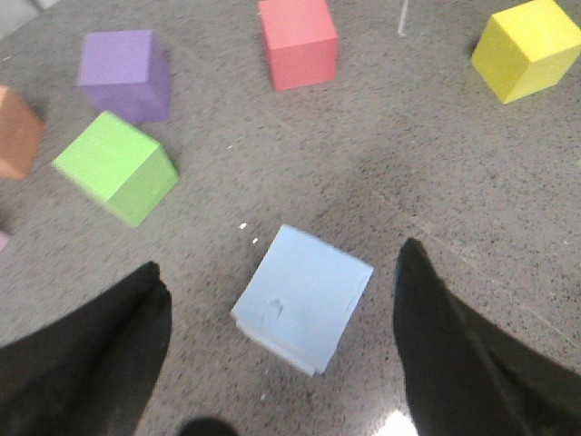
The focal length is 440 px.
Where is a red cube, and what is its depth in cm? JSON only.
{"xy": [301, 41], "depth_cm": 40.0}
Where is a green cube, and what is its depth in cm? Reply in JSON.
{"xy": [122, 167], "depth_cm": 34.8}
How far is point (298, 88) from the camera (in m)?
0.452
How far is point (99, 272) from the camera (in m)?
0.377
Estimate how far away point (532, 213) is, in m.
0.389
